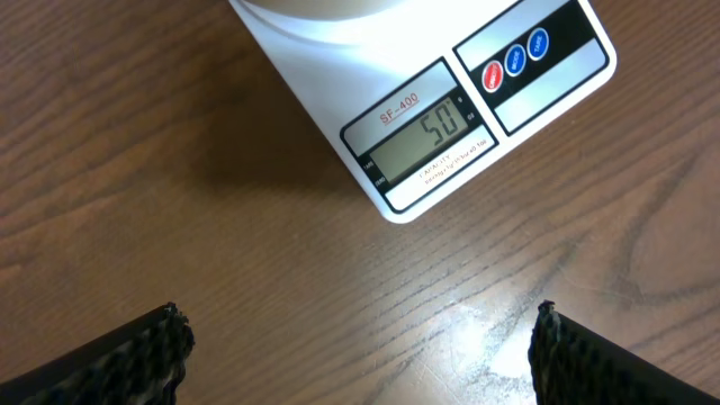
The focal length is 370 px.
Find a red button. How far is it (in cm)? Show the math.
Pixel: (493, 73)
Edge pixels: (493, 61), (493, 92)
Size in the image = 92 - 61 = 31 px
Physical size ≈ 1.6 cm
Distance from the camera = focal length * physical size / size in the image = 370 * 1.6 / 31 = 19.1 cm
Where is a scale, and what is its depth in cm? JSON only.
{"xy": [431, 80], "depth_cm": 19.0}
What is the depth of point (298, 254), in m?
0.22
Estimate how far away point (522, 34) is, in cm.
18.9
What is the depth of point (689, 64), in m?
0.21
